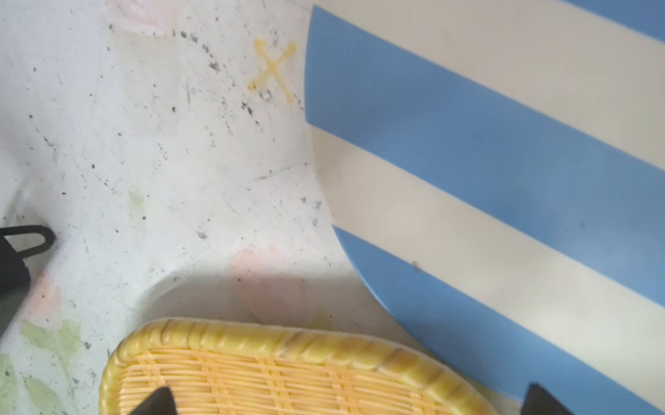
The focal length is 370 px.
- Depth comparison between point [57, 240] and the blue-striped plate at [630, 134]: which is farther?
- point [57, 240]
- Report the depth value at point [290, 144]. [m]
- roughly 0.149m
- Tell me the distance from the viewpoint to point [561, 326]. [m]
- roughly 0.130m
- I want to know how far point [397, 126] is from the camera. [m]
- roughly 0.133m
